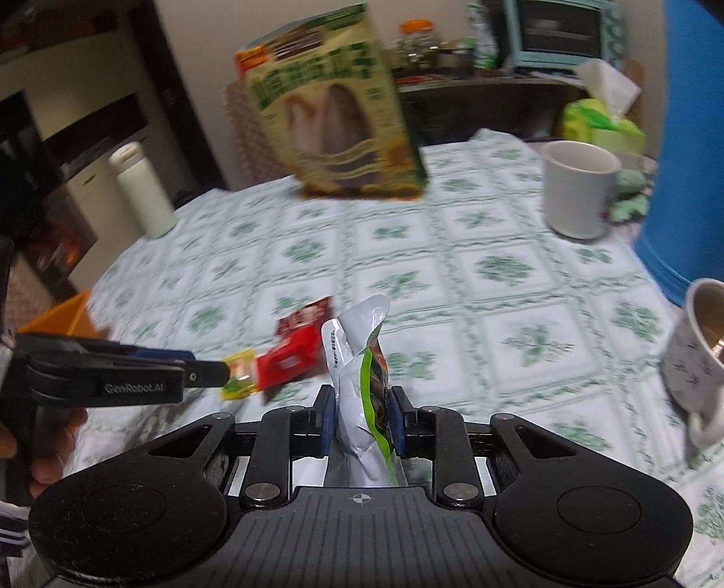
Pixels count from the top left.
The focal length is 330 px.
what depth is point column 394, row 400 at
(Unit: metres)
0.114 m.
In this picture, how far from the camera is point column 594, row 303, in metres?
0.237 m.
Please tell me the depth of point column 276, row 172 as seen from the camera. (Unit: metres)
1.094 m.
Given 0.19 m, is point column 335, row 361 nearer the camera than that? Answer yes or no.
Yes.
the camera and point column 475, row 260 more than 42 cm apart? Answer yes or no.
No.
